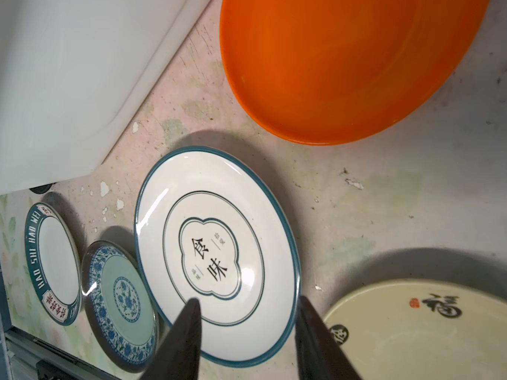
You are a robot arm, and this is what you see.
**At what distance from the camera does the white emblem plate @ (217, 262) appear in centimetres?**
23.4 cm

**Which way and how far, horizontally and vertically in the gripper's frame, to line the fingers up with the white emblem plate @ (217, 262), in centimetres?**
Left by 2.2 cm / down by 9.5 cm

